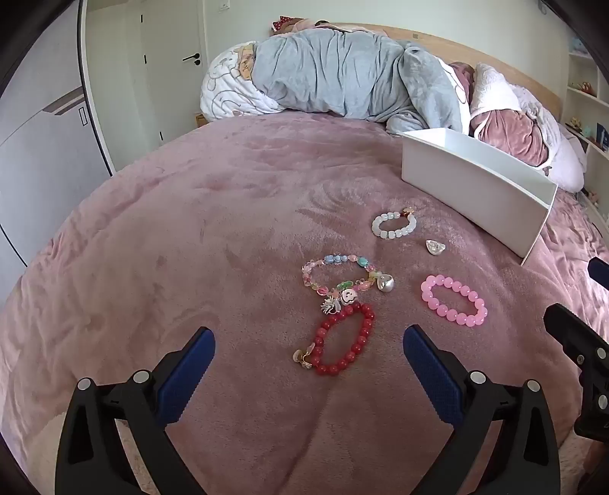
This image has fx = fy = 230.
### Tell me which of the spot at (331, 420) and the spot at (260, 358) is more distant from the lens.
spot at (260, 358)

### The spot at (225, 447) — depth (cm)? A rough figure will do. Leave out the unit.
14

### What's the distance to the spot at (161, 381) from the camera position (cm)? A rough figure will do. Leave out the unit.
6

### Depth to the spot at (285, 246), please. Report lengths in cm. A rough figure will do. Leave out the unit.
30

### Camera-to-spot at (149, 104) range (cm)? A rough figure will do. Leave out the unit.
154

